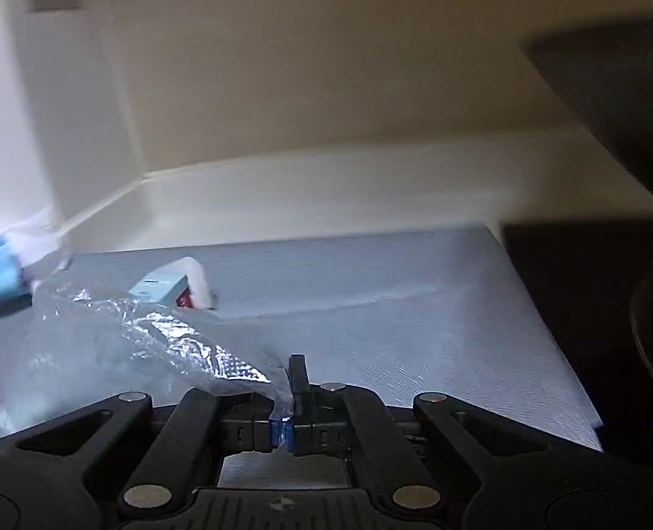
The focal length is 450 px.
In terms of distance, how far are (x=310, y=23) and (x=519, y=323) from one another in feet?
1.09

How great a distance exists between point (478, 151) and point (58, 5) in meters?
0.44

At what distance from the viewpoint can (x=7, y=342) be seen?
28.2cm

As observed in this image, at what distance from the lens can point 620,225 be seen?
0.30 metres

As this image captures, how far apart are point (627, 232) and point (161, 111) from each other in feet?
1.52

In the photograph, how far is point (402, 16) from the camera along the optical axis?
1.227ft

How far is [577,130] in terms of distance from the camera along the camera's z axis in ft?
1.26

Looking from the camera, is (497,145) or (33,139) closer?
(33,139)

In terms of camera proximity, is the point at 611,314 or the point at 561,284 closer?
the point at 611,314

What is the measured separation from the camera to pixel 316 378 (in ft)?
0.72

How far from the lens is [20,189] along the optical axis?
356mm

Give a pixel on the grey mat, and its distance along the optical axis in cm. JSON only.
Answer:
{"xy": [410, 314], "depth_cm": 25.2}

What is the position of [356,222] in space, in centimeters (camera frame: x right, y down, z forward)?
(3.1, -4.2, 45.4)

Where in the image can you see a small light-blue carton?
(162, 286)

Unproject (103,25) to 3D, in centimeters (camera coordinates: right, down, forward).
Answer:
(-24.1, -26.5, 41.0)

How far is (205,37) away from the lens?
0.41 metres

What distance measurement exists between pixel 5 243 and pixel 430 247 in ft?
1.14

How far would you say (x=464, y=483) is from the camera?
0.07 m

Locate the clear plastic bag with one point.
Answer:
(141,338)

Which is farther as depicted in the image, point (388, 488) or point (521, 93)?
point (521, 93)
